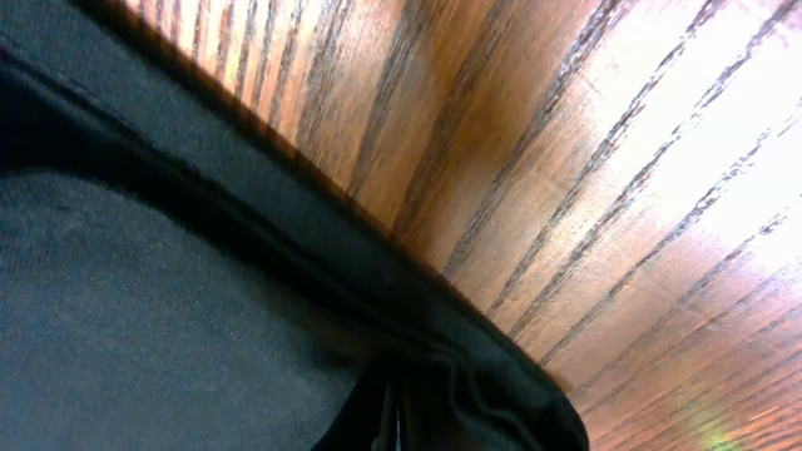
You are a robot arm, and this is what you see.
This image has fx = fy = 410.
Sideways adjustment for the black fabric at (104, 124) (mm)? left: 47
